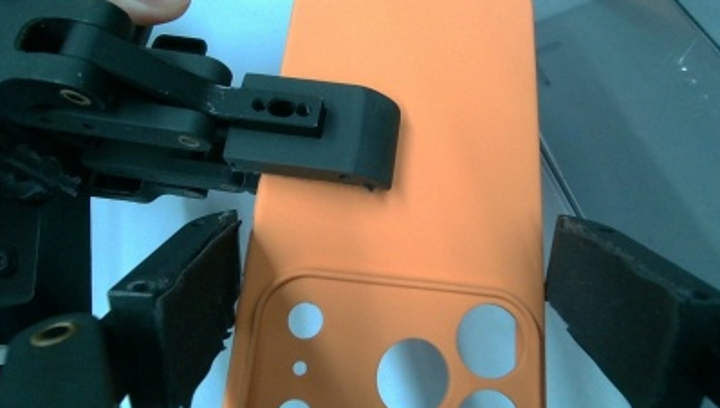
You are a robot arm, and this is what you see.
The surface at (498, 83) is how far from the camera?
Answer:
Approx. 0.092 m
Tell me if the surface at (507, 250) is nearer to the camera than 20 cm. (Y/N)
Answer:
Y
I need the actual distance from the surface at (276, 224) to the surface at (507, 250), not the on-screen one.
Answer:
Approx. 0.049 m
